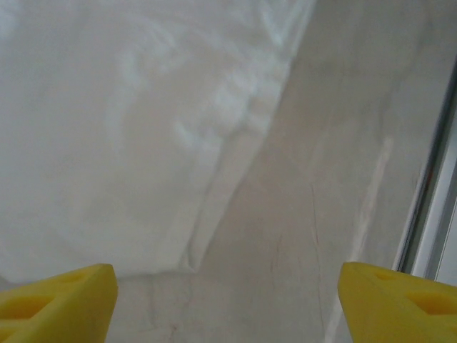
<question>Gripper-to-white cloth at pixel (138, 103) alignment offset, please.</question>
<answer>Left: 8.4cm, then up: 1.2cm.</answer>
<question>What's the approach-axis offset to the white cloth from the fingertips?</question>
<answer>20.9cm.</answer>
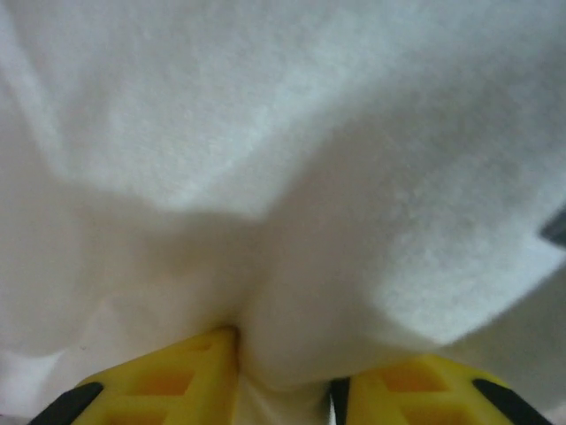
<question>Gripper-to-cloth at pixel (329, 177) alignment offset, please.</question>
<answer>Right: 0.9cm, then up: 4.6cm.</answer>
